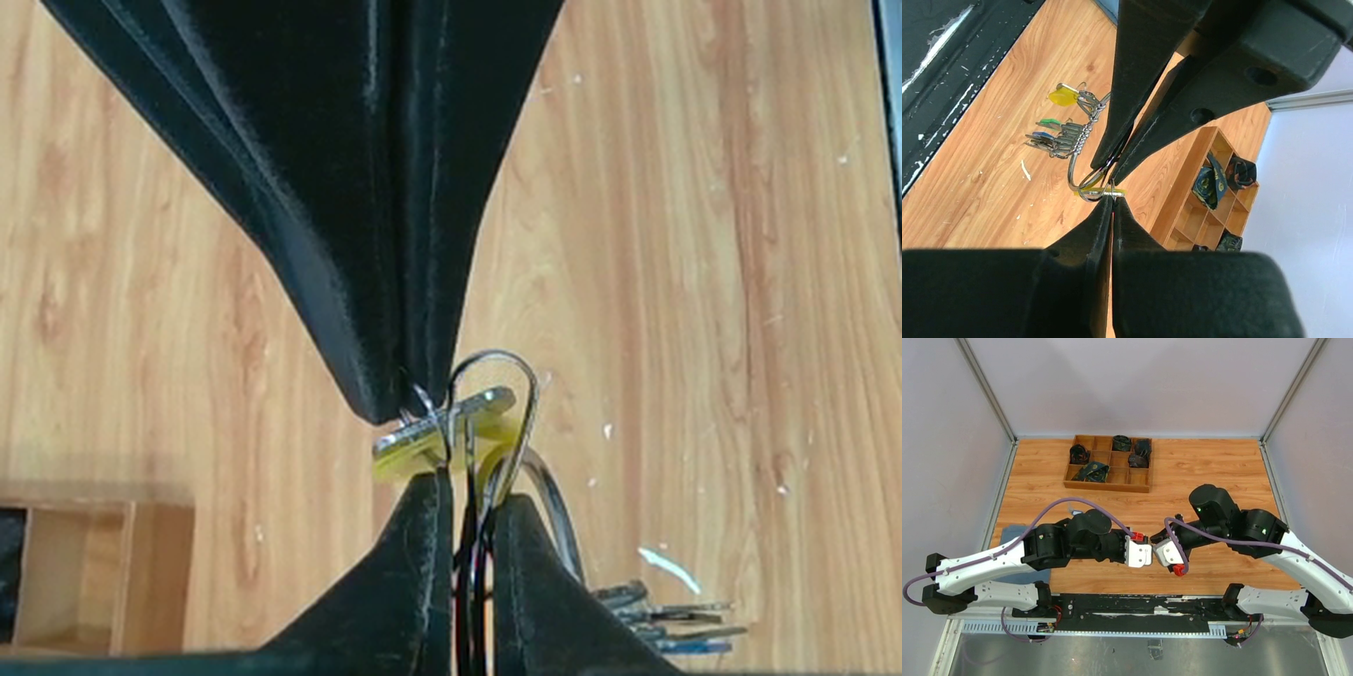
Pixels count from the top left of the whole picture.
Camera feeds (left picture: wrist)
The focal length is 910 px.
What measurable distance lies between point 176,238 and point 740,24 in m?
0.374

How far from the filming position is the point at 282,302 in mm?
554

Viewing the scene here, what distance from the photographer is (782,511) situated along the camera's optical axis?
390 millimetres

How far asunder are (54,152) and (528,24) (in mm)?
687

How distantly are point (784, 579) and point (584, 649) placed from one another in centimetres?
34.1

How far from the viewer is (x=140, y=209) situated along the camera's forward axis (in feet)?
2.083

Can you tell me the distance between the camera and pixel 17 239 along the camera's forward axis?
2.277 ft

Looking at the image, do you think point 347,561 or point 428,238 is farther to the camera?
point 347,561

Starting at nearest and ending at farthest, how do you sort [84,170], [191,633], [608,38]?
[608,38]
[191,633]
[84,170]

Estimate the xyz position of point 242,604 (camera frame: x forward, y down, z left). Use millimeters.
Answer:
(521, 155, 120)

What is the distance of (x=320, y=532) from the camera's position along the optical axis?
506 mm

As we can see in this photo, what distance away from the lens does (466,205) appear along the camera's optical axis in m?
0.106

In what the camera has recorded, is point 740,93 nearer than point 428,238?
No

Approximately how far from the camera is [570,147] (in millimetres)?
482

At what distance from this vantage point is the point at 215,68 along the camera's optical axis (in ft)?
0.252

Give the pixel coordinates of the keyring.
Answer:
(526, 430)

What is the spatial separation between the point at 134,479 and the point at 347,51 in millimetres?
551

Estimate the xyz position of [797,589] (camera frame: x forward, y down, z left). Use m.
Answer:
(0.380, 0.108, -0.150)
